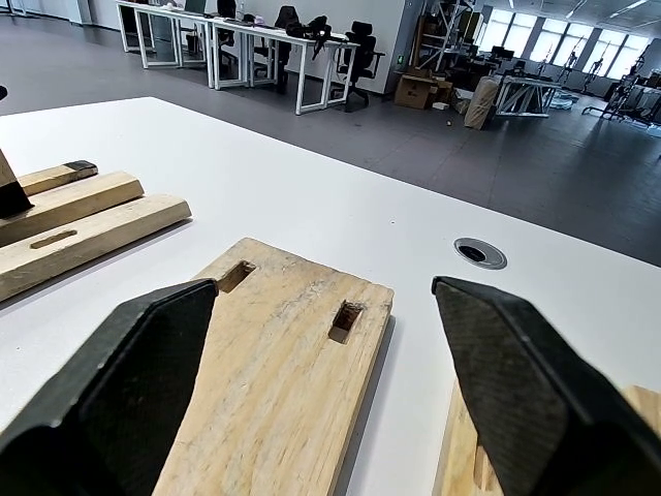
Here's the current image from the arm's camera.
Say the depth of the surface at (174, 341). (in mm) No need to be exact. Spell it out.
Seventy-four millimetres

What's farther from the viewpoint: the surface at (441, 441) or the surface at (567, 270)?
The surface at (567, 270)

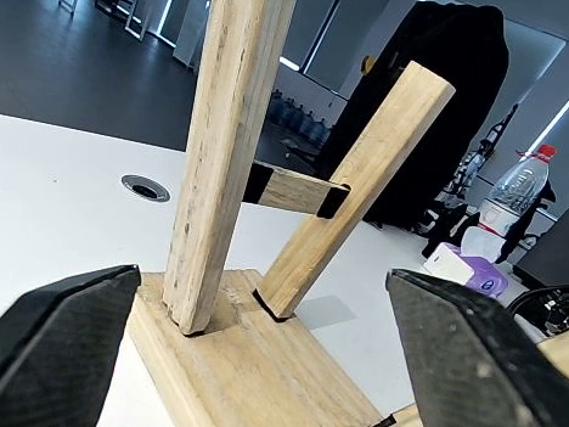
Say the depth of the surface at (131, 183). (in mm) No need to be exact. Spell it out.
Four hundred thirty-nine millimetres

What's farther from the viewpoint: the surface at (58, 177) or the surface at (85, 416)?
The surface at (58, 177)

